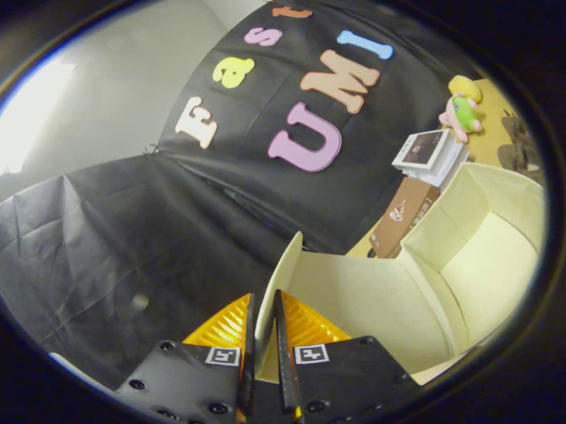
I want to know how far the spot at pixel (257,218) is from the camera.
~41.1 inches
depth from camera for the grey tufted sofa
not in the image
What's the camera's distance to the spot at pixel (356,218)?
~37.7 inches
